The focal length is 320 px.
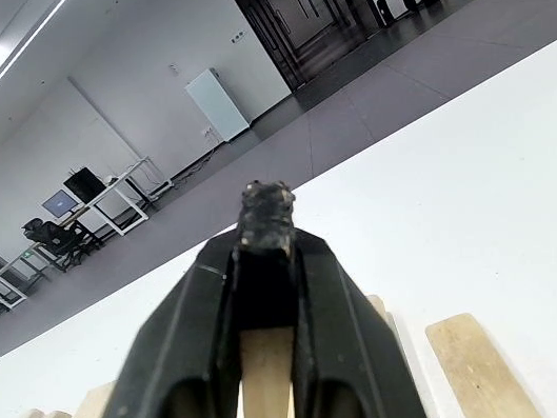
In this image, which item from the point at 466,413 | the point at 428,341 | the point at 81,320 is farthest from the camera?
the point at 81,320

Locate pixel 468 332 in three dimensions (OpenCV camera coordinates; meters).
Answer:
(0.087, 0.056, 0.148)

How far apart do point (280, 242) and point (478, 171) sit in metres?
0.237

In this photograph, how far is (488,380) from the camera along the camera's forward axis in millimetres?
127

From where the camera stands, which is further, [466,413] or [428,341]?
[428,341]

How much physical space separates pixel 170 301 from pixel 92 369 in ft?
1.258

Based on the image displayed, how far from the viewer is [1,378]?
53.4 cm

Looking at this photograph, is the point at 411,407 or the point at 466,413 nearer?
the point at 411,407

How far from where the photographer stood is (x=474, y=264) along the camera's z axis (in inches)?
7.34

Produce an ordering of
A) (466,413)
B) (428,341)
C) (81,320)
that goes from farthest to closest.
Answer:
(81,320), (428,341), (466,413)

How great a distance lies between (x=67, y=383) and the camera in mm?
362

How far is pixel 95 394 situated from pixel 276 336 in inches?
11.44

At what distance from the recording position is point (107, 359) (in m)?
0.351

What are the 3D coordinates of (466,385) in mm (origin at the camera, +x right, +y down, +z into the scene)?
(75, 71, 129)

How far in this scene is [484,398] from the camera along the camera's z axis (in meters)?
0.122

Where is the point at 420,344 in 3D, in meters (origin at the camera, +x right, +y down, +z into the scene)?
(0.072, 0.069, 0.162)

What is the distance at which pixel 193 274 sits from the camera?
0.230 ft

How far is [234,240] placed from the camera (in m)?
0.080

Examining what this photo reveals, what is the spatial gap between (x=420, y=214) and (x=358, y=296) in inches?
7.91

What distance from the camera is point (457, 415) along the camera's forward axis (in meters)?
0.129

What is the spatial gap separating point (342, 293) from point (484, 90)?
36.8cm

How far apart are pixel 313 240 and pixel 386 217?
7.92 inches
